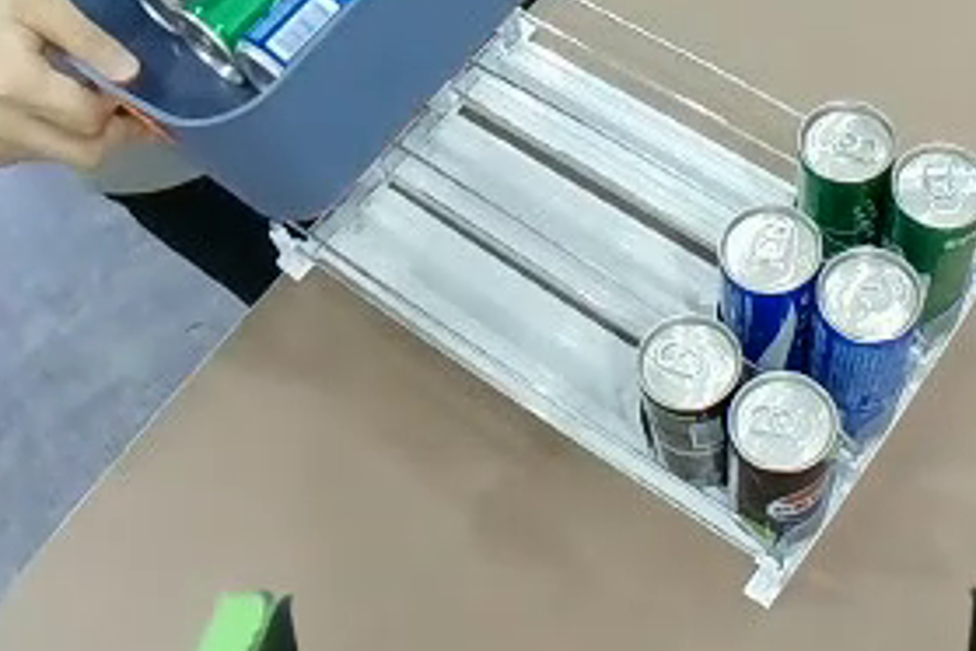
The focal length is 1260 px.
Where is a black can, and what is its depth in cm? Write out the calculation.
Position in the image: (785, 432)
Edges: (732, 455), (834, 455)
Size in pixels = 834 − 732 = 102 px
Physical size ≈ 4.8 cm
Depth = focal length × physical size / size in pixels = 1260 × 4.8 / 102 = 59.3 cm
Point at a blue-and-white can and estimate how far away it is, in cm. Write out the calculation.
Position in the image: (767, 250)
Edges: (722, 288), (813, 288)
Size in pixels = 813 − 722 = 91 px
Physical size ≈ 4.5 cm
Depth = focal length × physical size / size in pixels = 1260 × 4.5 / 91 = 62.3 cm
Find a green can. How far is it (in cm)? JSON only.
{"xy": [939, 187], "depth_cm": 62.7}
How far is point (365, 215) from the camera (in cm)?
80.4
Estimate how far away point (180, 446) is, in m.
0.735
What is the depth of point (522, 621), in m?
0.667
